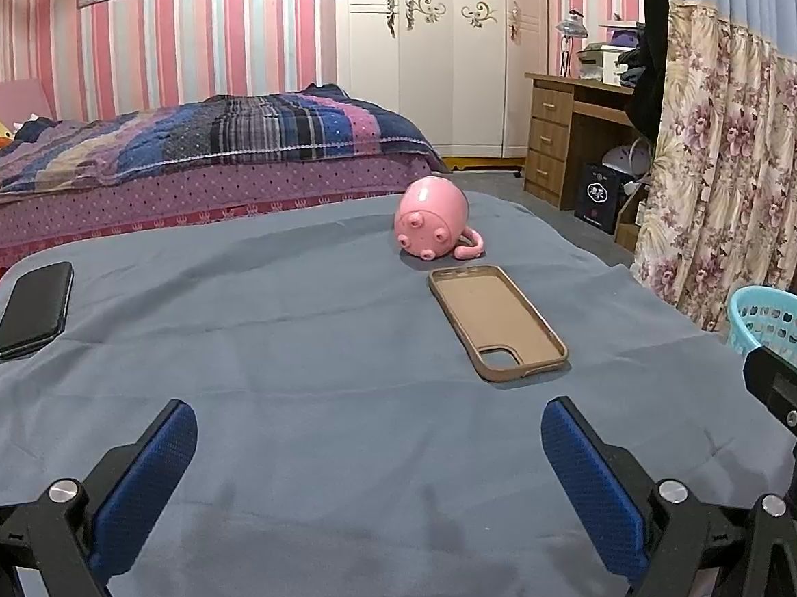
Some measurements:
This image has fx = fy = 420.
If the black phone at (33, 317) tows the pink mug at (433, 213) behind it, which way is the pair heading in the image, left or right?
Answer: left
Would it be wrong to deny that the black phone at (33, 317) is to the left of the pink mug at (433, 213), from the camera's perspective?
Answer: yes
